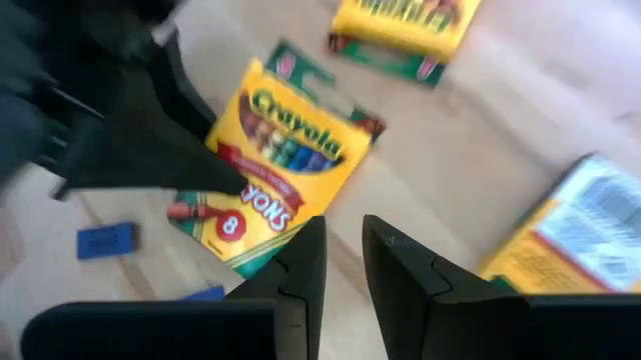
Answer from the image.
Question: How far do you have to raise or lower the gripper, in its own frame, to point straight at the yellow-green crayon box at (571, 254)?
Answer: Down 0.023 m.

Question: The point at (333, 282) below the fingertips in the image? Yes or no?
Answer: Yes.

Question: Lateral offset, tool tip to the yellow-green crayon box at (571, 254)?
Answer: Right 0.097 m.

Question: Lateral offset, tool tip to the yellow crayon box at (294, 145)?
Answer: Left 0.023 m.

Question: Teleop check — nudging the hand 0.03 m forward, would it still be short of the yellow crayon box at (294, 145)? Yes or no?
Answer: Yes.

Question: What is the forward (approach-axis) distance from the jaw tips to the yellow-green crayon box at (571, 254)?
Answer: 0.021 m.

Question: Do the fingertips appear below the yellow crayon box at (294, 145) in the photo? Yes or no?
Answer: Yes.

